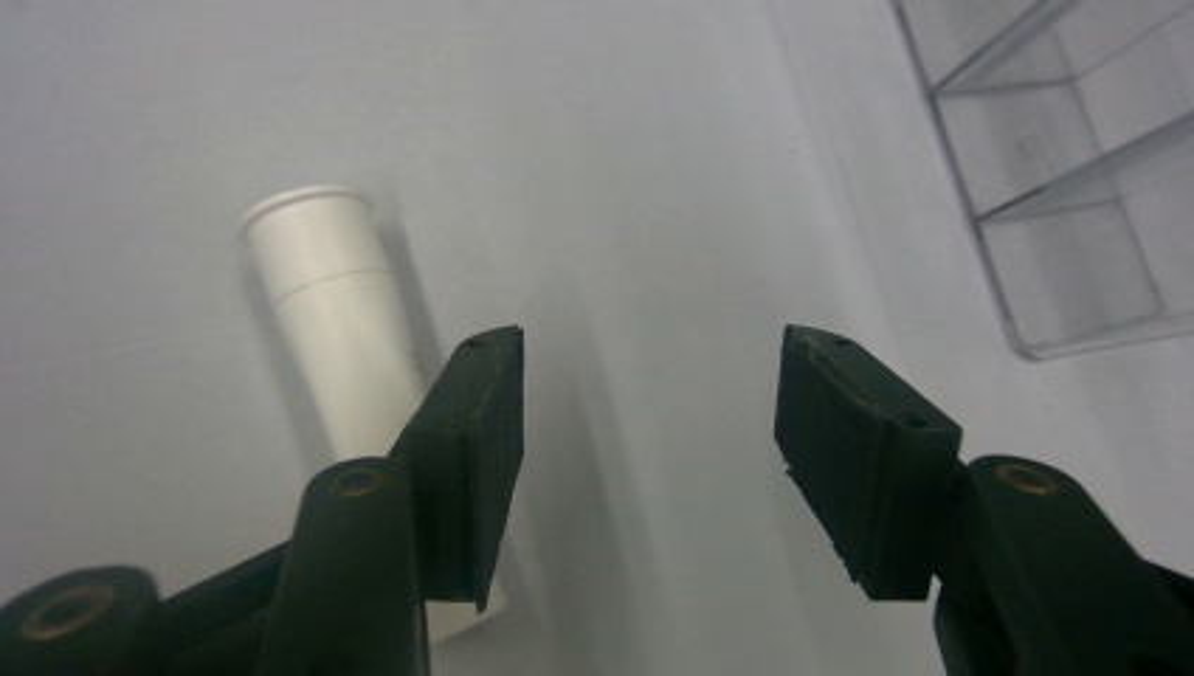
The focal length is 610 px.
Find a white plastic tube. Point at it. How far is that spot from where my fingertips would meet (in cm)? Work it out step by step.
Where the fingertips would meet: pixel (644, 372), depth ~ 11.2 cm
White plastic tube: pixel (313, 238), depth ~ 12.0 cm
Forward = object depth - fingertip depth = 12.0 - 11.2 = 0.8 cm
Right of the fingertips ~ -6.4 cm
Down from the fingertips ~ -2.6 cm
Total distance = sqrt(forward**2 + right**2 + down**2) = sqrt(0.8**2 + (-6.4)**2 + (-2.6)**2) = 7.0 cm
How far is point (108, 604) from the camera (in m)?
0.052
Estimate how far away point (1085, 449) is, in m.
0.170
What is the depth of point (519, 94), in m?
0.161
